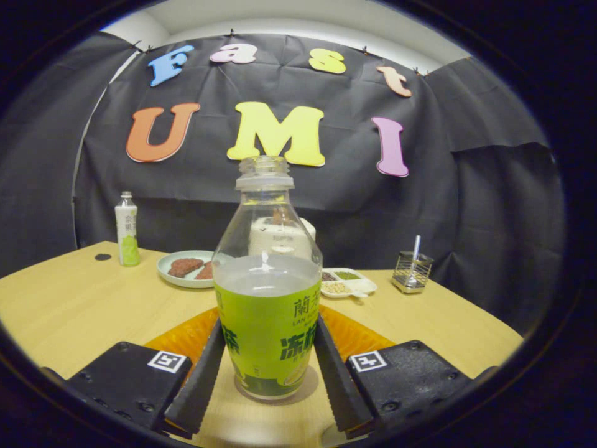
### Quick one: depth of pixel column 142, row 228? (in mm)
563mm

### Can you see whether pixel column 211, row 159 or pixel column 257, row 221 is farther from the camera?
pixel column 211, row 159

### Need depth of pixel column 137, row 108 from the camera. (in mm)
500mm

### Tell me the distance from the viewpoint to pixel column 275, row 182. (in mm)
105mm

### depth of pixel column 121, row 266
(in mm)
364mm

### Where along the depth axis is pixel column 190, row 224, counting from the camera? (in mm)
597mm

